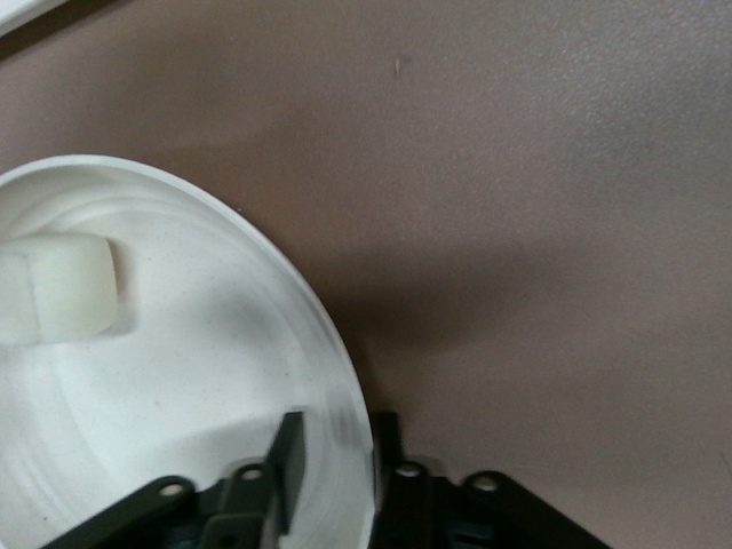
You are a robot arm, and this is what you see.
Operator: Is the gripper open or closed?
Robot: The gripper is open, with its fingers on either side of the dish's rim.
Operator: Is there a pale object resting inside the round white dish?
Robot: Yes, there is.
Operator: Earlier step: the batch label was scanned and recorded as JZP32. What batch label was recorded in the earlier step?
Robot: JZP32
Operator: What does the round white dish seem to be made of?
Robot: Plastic or ceramic
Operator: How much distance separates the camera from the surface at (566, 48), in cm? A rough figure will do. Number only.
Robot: 11
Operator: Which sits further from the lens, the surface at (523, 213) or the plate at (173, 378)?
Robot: plate at (173, 378)
